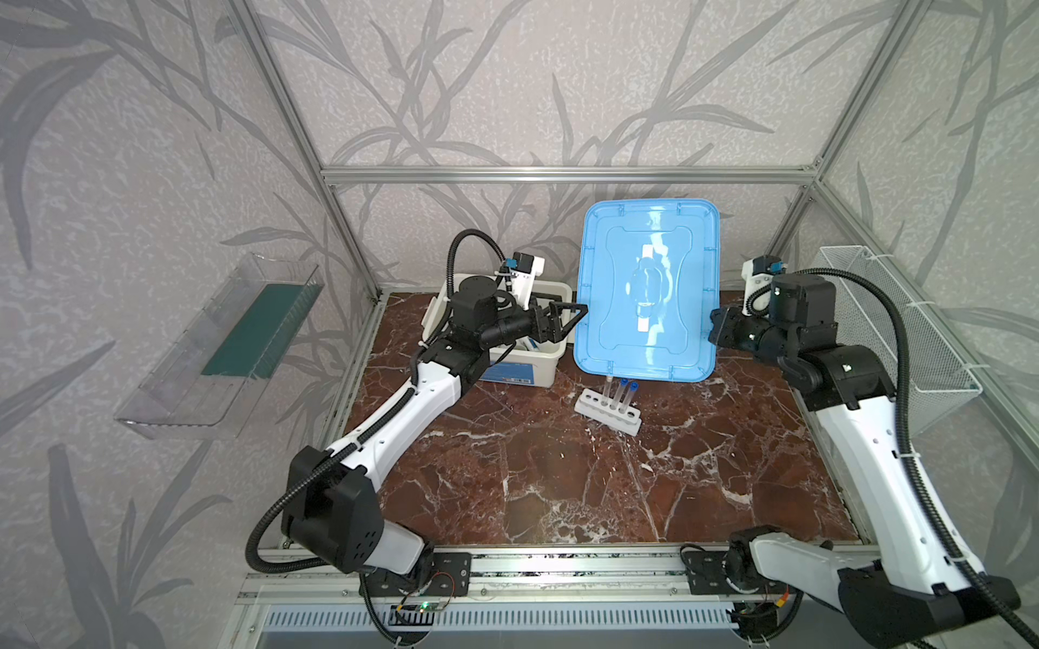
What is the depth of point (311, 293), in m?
0.76
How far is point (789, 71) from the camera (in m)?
0.83
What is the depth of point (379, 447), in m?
0.46
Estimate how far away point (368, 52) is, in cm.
79.2
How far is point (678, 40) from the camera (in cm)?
78.3
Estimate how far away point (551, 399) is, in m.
1.01
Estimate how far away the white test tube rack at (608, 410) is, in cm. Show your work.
Actual size ≈ 16.5 cm
Opposite edges: (575, 396), (642, 424)
Apparent size = sqrt((642 - 575)^2 + (424 - 396)^2) = 73 px
Focal length ≈ 400 px
Distance = focal length * actual size / apparent size = 400 * 16.5 / 73 = 90.4 cm
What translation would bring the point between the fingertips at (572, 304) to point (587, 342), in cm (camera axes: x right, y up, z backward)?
2.9, -7.1, -1.8
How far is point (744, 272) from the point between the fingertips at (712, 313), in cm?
10.7
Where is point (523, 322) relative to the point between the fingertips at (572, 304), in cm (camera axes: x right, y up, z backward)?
-8.7, -3.4, 6.6
